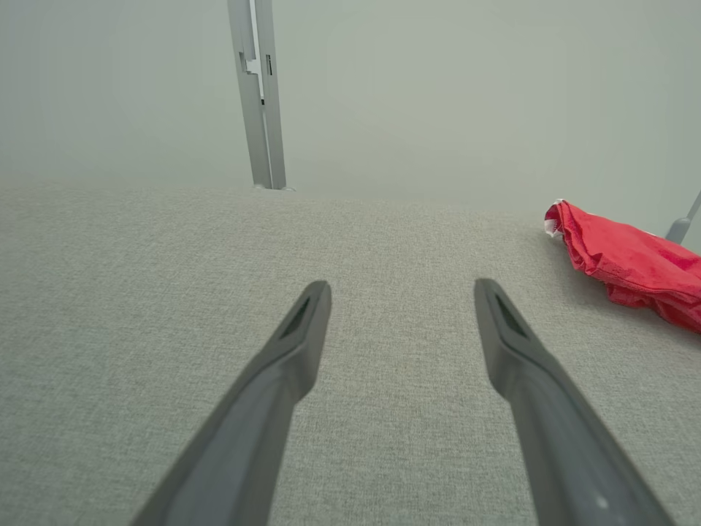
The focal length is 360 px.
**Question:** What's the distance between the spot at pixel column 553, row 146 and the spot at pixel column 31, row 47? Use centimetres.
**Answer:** around 107.6 cm

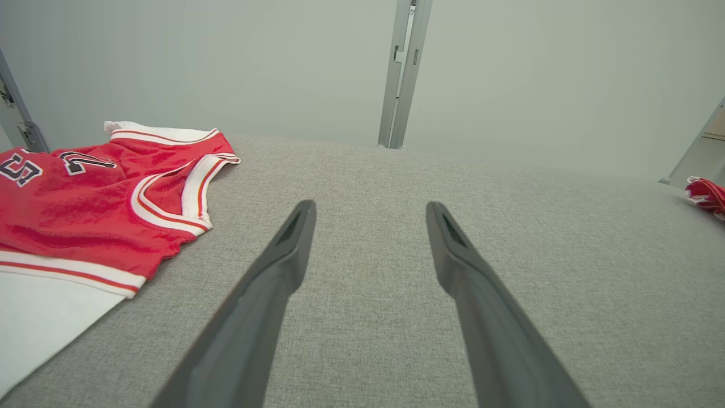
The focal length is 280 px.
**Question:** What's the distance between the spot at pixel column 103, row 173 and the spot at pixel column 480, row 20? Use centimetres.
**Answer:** around 76.8 cm

